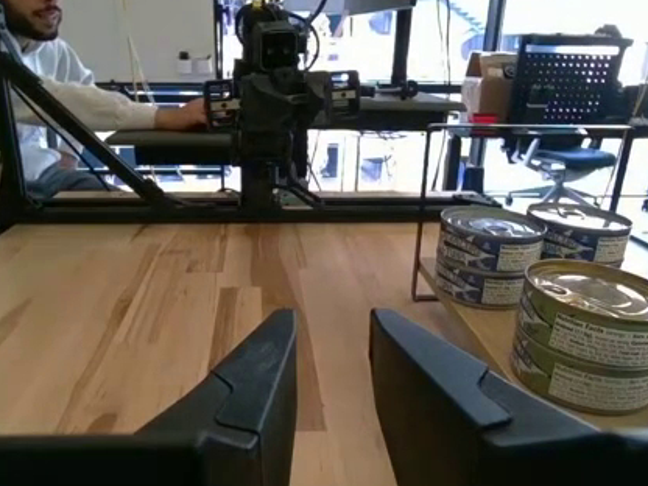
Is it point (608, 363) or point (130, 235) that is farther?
point (130, 235)

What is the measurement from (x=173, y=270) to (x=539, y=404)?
0.555 metres

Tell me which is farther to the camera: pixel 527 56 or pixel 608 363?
pixel 527 56

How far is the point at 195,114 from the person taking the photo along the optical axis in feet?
3.487

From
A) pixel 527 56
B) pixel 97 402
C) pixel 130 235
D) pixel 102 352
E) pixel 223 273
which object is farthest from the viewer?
pixel 527 56

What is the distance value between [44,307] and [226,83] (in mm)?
306

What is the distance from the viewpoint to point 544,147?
10.655 ft

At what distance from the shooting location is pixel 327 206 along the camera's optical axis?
780 millimetres

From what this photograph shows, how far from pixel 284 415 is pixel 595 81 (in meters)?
2.636

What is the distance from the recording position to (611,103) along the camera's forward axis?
2.384m

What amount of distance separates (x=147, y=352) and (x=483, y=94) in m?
2.195

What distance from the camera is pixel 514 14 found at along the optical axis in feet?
10.732

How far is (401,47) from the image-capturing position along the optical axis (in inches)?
52.74

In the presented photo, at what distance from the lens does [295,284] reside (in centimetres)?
56.2

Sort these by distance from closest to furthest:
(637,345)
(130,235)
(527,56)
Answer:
(637,345)
(130,235)
(527,56)

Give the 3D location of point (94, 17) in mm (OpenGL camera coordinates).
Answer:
(-1343, 1314, -2865)

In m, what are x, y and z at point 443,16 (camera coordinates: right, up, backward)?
(0.746, 1.433, -3.251)

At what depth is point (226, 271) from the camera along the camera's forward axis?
0.585m

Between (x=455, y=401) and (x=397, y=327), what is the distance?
0.093 feet

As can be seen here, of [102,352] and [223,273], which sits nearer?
[102,352]

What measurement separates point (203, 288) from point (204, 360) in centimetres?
13.9

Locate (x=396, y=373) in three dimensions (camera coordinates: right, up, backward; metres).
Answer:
(0.012, -0.022, -0.087)

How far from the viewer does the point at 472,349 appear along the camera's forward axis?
455 mm
